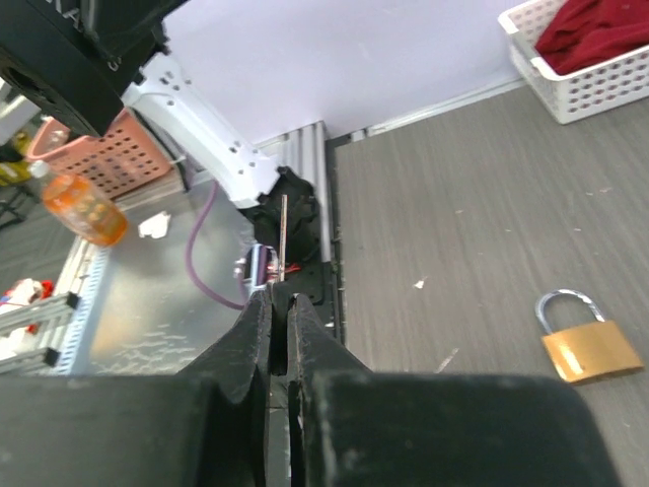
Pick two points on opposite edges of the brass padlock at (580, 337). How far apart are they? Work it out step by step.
Real span: about 6.7 cm
Edges: (549, 353), (614, 322)
Span in pixels = sqrt((614 - 549)^2 + (353 - 322)^2) = 72 px
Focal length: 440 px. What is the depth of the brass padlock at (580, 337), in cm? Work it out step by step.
Distance from the camera = focal length * real span / span in pixels = 440 * 6.7 / 72 = 40.9 cm
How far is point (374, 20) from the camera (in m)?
0.70
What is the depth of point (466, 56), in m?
0.74
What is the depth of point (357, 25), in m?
0.71
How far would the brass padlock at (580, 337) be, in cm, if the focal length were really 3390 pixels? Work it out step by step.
Distance from the camera = focal length * real span / span in pixels = 3390 * 6.7 / 72 = 315.5 cm
